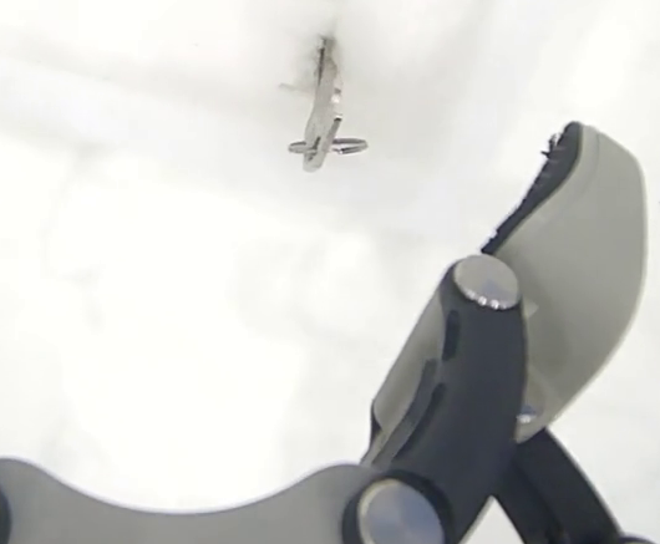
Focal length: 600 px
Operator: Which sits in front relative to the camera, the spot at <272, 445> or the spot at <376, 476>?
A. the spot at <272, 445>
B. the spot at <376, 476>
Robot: B. the spot at <376, 476>
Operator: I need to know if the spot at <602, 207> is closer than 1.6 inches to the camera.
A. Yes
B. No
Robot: B. No
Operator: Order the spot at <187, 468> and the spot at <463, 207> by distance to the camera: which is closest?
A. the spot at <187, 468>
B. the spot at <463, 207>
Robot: B. the spot at <463, 207>
